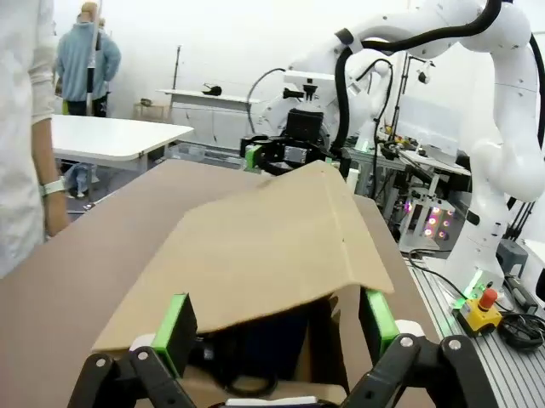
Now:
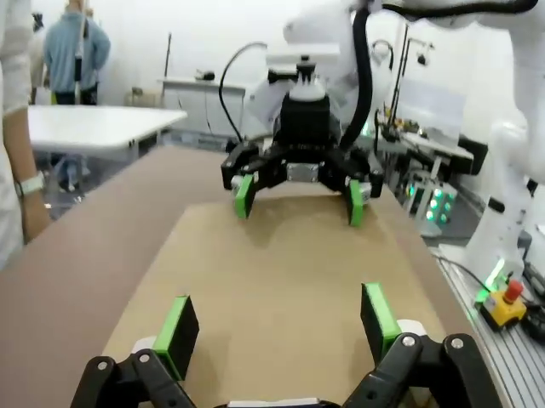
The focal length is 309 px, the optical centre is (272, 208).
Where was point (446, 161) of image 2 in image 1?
[445, 178]
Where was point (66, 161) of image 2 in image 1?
[76, 168]
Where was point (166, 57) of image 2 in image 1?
[174, 70]
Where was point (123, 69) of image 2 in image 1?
[132, 80]
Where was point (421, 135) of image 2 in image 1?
[419, 152]
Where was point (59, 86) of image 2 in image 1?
[71, 94]
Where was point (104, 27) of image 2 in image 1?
[114, 38]
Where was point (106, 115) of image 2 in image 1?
[118, 126]
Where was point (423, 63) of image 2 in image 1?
[423, 81]
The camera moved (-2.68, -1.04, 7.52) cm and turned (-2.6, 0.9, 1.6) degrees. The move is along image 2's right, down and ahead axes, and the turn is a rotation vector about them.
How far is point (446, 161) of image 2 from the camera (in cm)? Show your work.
Same point in image 1: (445, 178)
Lens distortion: too large to triangulate
Depth ~ 245.0 cm
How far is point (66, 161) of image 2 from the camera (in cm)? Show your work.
Same point in image 1: (76, 168)
Lens distortion: too large to triangulate
Depth ~ 213.0 cm
